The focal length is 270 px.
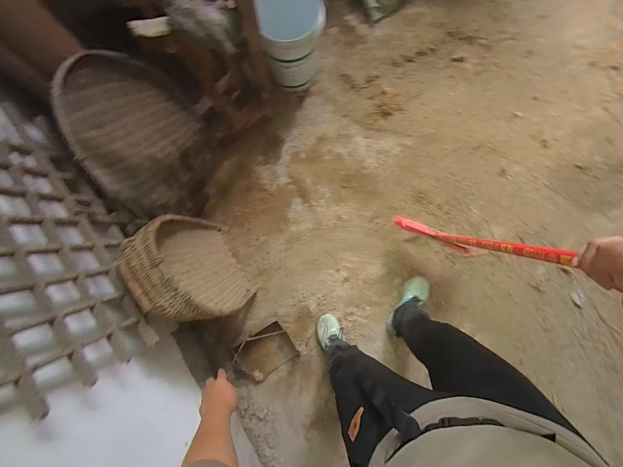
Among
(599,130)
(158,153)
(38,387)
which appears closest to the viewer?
(38,387)

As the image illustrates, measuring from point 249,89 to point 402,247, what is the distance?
1.09m

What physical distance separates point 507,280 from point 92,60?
2.04 meters

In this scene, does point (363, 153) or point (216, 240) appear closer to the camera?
point (216, 240)

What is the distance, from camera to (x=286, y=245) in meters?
1.35

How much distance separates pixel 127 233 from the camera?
1.03m

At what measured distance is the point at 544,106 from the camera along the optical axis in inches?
54.72

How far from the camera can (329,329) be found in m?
1.24

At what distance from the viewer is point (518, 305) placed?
1.32 metres

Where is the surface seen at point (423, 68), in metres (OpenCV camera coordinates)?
(0.615, -0.904, 1.455)

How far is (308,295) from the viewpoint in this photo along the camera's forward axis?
1327mm

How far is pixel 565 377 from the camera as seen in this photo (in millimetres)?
1287

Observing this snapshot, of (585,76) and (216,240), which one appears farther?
(585,76)

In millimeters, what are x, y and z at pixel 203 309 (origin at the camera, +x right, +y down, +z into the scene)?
(-347, 244, 849)

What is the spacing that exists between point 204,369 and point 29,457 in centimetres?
71.7

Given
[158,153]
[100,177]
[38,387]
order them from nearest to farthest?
[38,387], [100,177], [158,153]

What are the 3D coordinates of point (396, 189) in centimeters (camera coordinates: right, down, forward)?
(44.1, -22.7, 137.2)

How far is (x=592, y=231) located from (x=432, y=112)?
1.01 m

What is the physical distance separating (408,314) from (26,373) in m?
1.12

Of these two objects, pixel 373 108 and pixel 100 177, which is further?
pixel 373 108

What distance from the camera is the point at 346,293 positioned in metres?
1.32

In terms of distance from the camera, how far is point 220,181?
141.1 centimetres

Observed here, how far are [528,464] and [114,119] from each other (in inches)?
58.62
